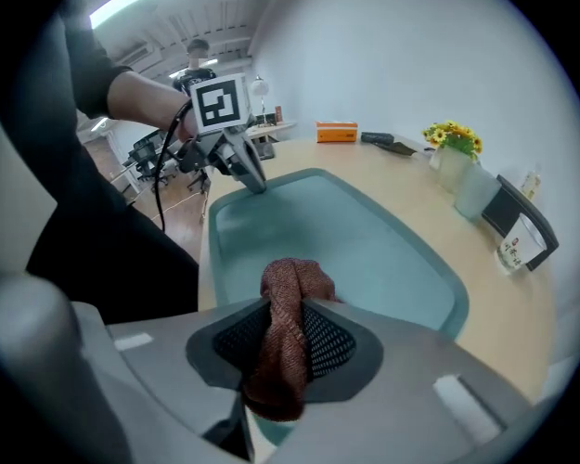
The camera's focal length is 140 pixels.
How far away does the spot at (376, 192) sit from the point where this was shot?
23.3 centimetres.
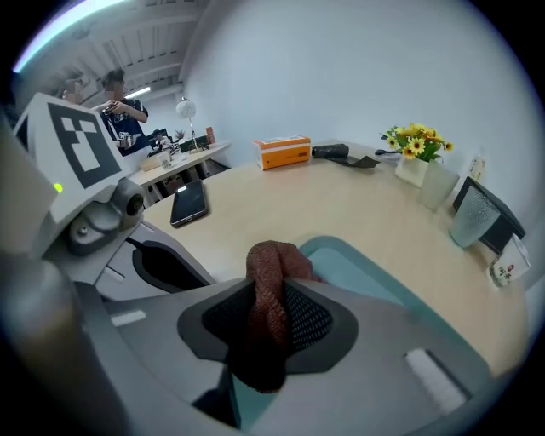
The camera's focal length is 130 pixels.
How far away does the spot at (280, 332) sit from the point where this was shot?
7.3 centimetres.
